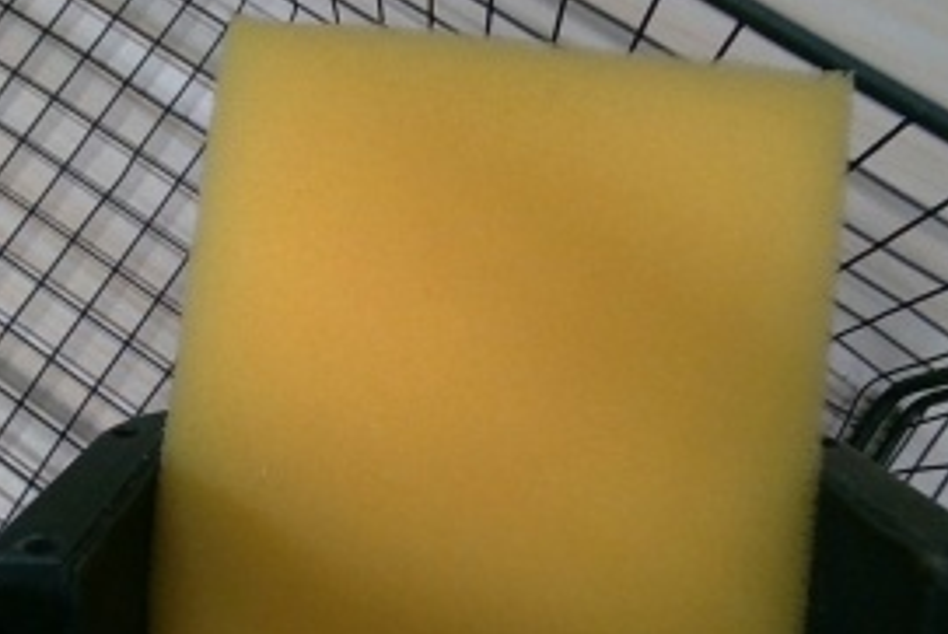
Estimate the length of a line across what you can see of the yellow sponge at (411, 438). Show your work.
Actual size ≈ 6.7 cm
Endpoints: (173, 417), (814, 475)
Size in the image = √((814 − 173)² + (475 − 417)²) = 644 px
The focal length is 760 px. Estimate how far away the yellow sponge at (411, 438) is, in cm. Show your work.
Distance from the camera = focal length × actual size ÷ size in the image = 760 × 6.7 ÷ 644 = 7.9 cm
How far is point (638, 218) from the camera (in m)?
0.08
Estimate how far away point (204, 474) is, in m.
0.08
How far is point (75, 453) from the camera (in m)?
0.17
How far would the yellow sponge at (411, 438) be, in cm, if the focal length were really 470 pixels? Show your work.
Distance from the camera = focal length × actual size ÷ size in the image = 470 × 6.7 ÷ 644 = 4.9 cm
